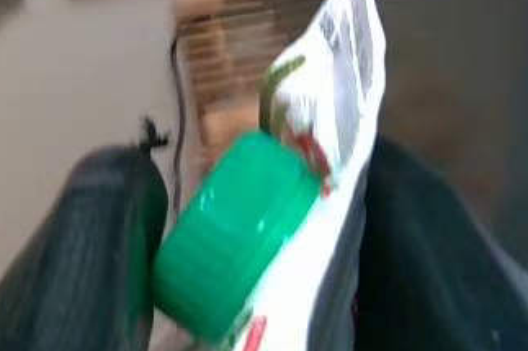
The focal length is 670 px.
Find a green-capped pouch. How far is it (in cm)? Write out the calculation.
Pixel: (283, 239)
Endpoints: (193, 214), (362, 232)
Size in the image = √((362 - 193)² + (232 - 214)²) = 170 px
Physical size ≈ 2.0 cm
Distance from the camera = focal length × physical size / size in the image = 670 × 2.0 / 170 = 7.9 cm
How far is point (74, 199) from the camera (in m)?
0.074
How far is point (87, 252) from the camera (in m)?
0.066
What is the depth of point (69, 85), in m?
0.696
